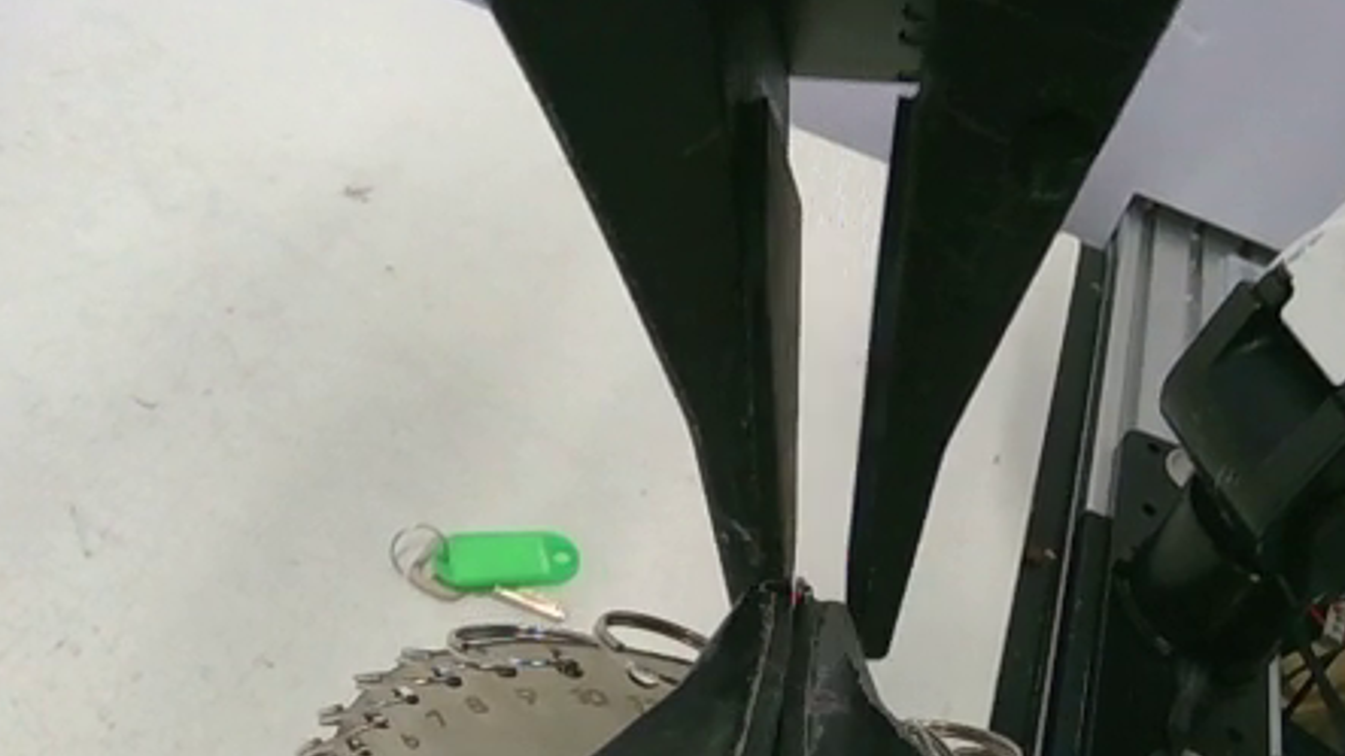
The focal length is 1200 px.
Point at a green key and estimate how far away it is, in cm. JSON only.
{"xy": [475, 560], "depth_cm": 39.8}
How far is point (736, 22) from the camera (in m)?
0.103
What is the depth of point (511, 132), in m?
0.575
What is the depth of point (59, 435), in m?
0.392
